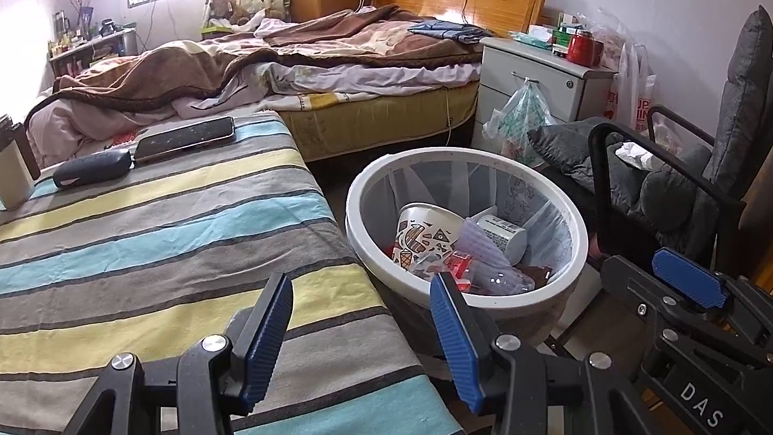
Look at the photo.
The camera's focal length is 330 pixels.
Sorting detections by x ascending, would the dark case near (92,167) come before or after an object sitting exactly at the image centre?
before
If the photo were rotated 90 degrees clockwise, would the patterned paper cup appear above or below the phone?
below
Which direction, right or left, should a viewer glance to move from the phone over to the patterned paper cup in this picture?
right
